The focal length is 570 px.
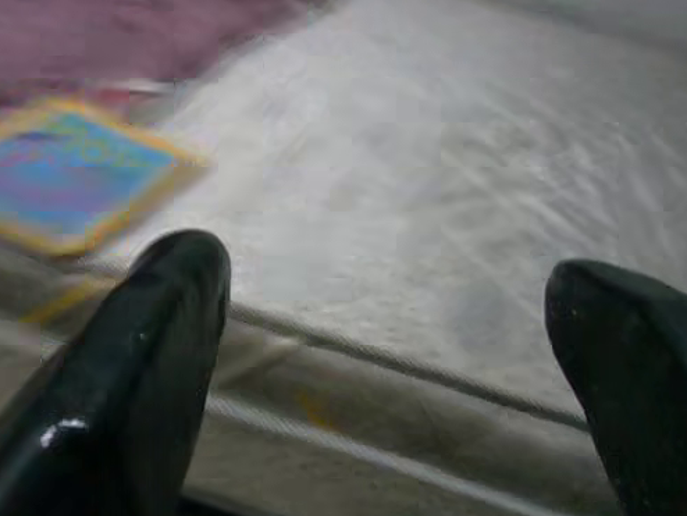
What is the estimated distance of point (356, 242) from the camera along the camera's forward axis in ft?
1.60

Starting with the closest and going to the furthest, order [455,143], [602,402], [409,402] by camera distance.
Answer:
[602,402] → [409,402] → [455,143]

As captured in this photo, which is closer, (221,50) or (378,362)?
(378,362)

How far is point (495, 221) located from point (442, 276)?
0.11 metres

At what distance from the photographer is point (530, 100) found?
81.7cm

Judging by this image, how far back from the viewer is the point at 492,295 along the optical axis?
46.4cm

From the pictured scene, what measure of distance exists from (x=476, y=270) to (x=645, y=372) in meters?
0.42

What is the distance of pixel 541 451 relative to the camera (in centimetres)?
38.1

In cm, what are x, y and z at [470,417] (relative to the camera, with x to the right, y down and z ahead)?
(8.5, 10.7, 38.4)

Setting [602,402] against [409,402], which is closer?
[602,402]

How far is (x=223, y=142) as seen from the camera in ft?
1.90

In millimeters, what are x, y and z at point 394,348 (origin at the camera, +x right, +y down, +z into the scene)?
(35, 64, 403)

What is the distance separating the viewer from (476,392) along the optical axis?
0.39m

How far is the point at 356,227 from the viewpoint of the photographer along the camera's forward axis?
19.87 inches

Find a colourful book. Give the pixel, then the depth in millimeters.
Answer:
(52, 173), 473 millimeters

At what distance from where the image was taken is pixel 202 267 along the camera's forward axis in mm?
87

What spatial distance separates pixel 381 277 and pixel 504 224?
16.5 centimetres
